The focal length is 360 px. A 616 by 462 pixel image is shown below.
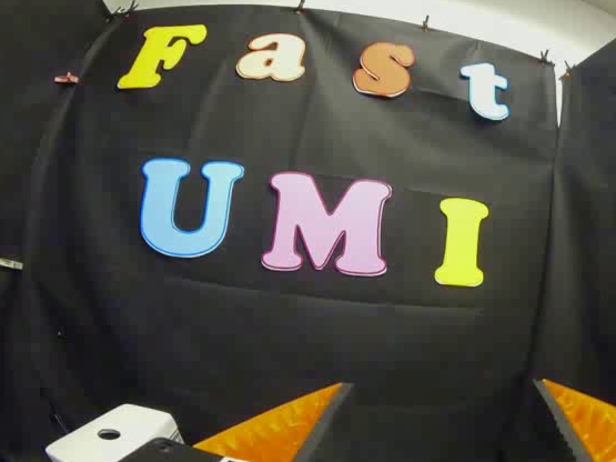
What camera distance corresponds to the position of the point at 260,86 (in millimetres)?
1148

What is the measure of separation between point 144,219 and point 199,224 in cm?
19.0

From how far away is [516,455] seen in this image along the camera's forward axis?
92.6 centimetres

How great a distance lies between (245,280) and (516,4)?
205.6 cm

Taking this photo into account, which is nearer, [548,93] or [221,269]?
[221,269]

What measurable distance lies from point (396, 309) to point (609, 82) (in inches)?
46.22

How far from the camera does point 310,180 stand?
1.076m

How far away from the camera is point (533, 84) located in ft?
3.879

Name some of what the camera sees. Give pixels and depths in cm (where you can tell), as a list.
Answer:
- black cloth wall [351, 351]: 98.4 cm
- white boxy cistern [113, 441]

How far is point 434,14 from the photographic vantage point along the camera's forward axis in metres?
1.271

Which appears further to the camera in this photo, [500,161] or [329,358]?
[500,161]

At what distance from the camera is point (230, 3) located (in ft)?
4.118

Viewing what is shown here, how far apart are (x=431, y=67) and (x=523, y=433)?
1.599 metres

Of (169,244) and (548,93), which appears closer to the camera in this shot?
(169,244)

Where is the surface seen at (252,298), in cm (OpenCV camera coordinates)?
(-16.3, 20.7, 100.0)

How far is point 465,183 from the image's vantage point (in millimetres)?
1090

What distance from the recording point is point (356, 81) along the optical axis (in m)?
1.162

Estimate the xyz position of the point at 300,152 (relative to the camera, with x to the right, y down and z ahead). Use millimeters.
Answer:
(-34, -268, 1095)
